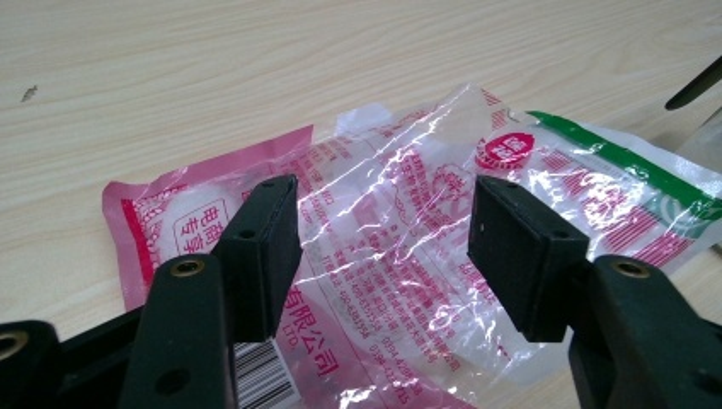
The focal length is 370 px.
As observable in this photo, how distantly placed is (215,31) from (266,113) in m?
0.104

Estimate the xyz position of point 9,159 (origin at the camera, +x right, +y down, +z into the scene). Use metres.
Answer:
(-0.188, -0.024, 0.196)

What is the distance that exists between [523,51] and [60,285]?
337 mm

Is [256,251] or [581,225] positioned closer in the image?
[256,251]

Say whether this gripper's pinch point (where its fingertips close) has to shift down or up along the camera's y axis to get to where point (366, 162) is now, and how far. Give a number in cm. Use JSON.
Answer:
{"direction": "up", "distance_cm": 1.9}

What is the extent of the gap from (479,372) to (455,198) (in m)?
0.069

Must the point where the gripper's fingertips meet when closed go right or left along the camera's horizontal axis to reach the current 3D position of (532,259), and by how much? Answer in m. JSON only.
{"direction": "right", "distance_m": 0.026}

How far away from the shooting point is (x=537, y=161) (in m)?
0.161

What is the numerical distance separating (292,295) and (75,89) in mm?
210

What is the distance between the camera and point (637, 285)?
65mm

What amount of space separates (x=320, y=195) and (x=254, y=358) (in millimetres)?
66

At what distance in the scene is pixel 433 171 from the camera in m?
0.163

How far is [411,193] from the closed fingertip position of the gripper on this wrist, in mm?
49

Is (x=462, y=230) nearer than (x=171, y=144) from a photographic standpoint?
Yes

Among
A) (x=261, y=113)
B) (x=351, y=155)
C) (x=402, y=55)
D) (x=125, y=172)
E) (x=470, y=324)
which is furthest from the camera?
(x=402, y=55)

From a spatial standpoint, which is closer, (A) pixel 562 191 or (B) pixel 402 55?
(A) pixel 562 191

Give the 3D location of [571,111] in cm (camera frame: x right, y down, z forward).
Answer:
(14.8, -6.5, 25.8)

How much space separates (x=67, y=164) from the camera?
197mm

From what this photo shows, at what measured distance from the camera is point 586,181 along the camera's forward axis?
0.490 feet

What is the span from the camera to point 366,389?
0.128m

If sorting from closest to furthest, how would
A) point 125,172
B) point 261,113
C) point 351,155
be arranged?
point 351,155
point 125,172
point 261,113

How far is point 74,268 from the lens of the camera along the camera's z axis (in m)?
0.164

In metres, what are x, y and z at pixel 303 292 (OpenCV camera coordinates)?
(-0.021, 0.033, 0.139)

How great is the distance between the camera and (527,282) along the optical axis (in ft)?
0.261

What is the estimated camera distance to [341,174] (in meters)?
0.156

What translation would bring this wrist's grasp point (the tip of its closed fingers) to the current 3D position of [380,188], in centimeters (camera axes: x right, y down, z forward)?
(-0.2, -0.9, 4.3)

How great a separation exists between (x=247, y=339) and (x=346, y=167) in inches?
3.52
